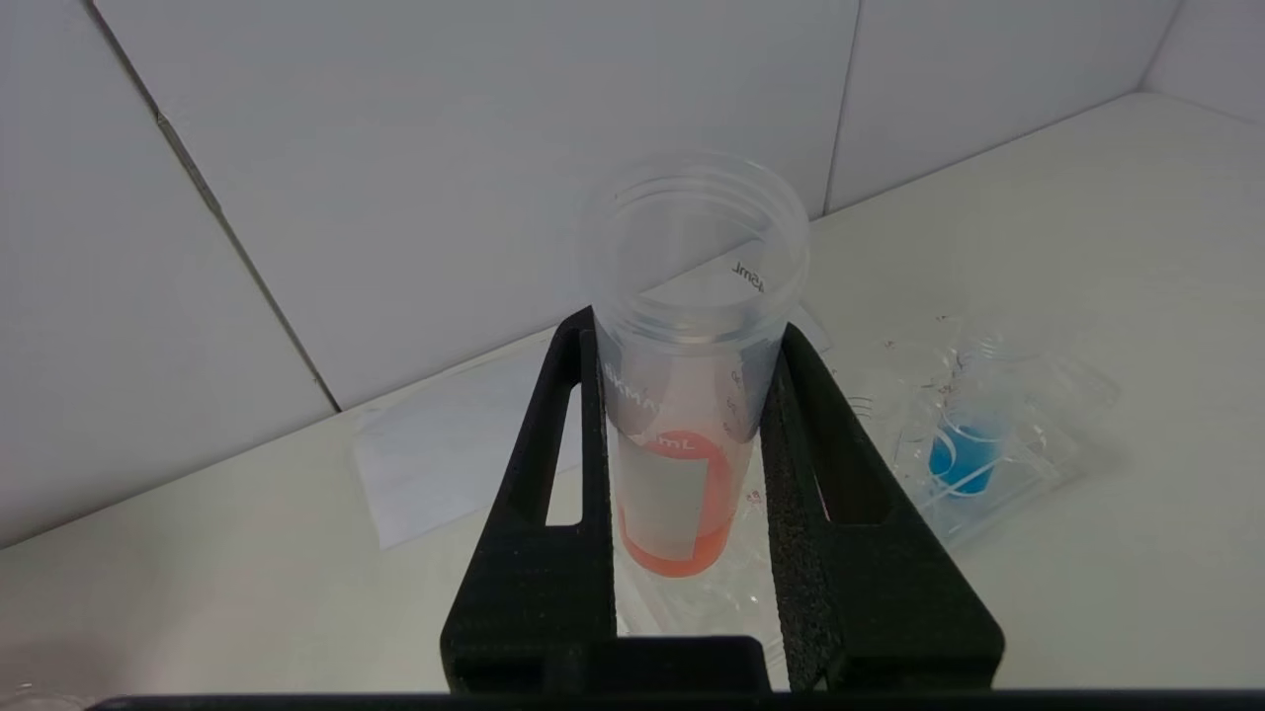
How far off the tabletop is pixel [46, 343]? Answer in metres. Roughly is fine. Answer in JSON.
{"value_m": 0.11}
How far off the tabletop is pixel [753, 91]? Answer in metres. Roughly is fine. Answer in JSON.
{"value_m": 0.12}
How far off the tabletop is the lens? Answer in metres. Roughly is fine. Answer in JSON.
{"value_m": 0.31}
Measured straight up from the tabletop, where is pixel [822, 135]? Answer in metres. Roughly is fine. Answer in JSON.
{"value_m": 0.07}
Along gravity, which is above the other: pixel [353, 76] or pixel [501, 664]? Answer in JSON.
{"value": "pixel [501, 664]"}
